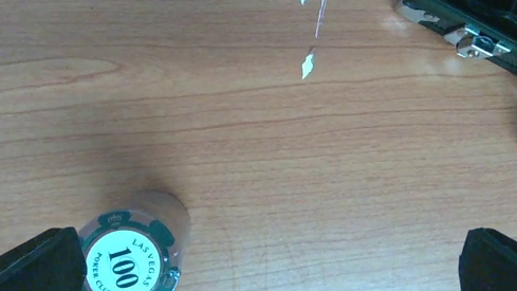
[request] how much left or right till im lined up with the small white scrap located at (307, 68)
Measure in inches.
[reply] 0.8 in right
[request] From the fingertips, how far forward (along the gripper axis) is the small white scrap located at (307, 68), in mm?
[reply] 140 mm
